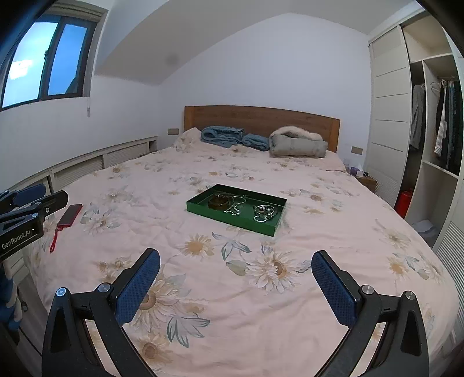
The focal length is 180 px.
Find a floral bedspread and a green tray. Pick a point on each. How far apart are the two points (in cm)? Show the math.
Floral bedspread: at (234, 302), depth ≈ 28.8 cm
Green tray: at (245, 208), depth ≈ 63.4 cm
Gap in the image plane ≈ 15.8 cm
Depth gap = 63.4 - 28.8 = 34.6 cm
Distance = √(gap in the image plane² + depth gap²) = √(15.8² + 34.6²) = 38.0 cm
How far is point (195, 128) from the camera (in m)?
1.881
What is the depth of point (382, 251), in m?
0.392
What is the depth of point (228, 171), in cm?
104.7
